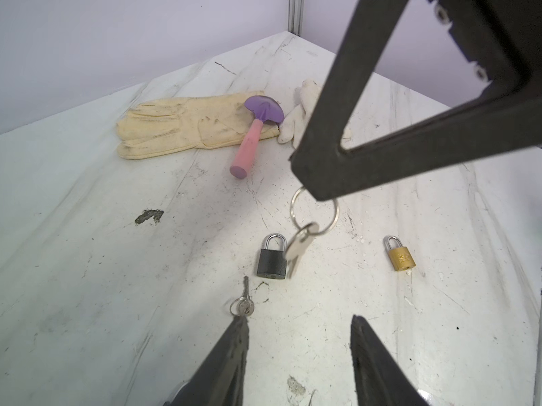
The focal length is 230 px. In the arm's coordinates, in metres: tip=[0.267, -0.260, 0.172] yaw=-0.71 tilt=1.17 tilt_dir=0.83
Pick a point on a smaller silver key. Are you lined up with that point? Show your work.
Smaller silver key: pixel (243, 306)
Going straight down, the gripper lands at: (288, 374)
Offset right in the image ≈ -0.048 m
Offset up in the image ≈ 0.054 m
Image right, in the arm's axes = (cos(yaw), sin(yaw)) = (cos(-0.71), sin(-0.71)) = (0.758, -0.652)
Image up, in the arm's axes = (-sin(yaw), cos(yaw)) = (0.652, 0.758)
Move = offset right × image right + offset up × image up = -0.048 × (0.758, -0.652) + 0.054 × (0.652, 0.758) = (-0.001, 0.072) m
New position = tip + move = (0.267, -0.260) + (-0.001, 0.072) = (0.266, -0.188) m
Distance to move = √((-0.001)² + 0.072²) = 0.072 m
Lined up (within 0.02 m)? 0.072 ≥ 0.02, so no
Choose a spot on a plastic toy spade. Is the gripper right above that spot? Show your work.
Plastic toy spade: pixel (252, 140)
Going straight down, the gripper lands at: (288, 374)
Offset right in the image ≈ -0.063 m
Offset up in the image ≈ 0.268 m
Image right, in the arm's axes = (cos(yaw), sin(yaw)) = (cos(-0.71), sin(-0.71)) = (0.758, -0.652)
Image up, in the arm's axes = (-sin(yaw), cos(yaw)) = (0.652, 0.758)
Move = offset right × image right + offset up × image up = -0.063 × (0.758, -0.652) + 0.268 × (0.652, 0.758) = (0.127, 0.244) m
New position = tip + move = (0.267, -0.260) + (0.127, 0.244) = (0.394, -0.016) m
Distance to move = √(0.127² + 0.244²) = 0.275 m
Lined up (within 0.02 m)? 0.275 ≥ 0.02, so no
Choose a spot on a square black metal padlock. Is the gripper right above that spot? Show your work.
Square black metal padlock: pixel (271, 261)
Going straight down, the gripper lands at: (288, 374)
Offset right in the image ≈ -0.021 m
Offset up in the image ≈ 0.095 m
Image right, in the arm's axes = (cos(yaw), sin(yaw)) = (cos(-0.71), sin(-0.71)) = (0.758, -0.652)
Image up, in the arm's axes = (-sin(yaw), cos(yaw)) = (0.652, 0.758)
Move = offset right × image right + offset up × image up = -0.021 × (0.758, -0.652) + 0.095 × (0.652, 0.758) = (0.046, 0.086) m
New position = tip + move = (0.267, -0.260) + (0.046, 0.086) = (0.313, -0.174) m
Distance to move = √(0.046² + 0.086²) = 0.098 m
Lined up (within 0.02 m)? 0.098 ≥ 0.02, so no
